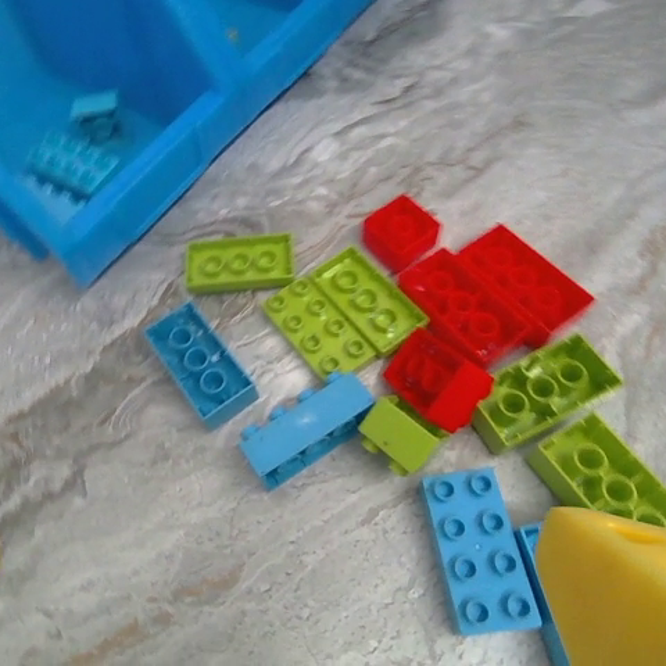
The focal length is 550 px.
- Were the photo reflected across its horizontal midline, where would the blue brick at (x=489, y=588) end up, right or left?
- right
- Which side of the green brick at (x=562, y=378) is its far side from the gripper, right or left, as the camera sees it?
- right
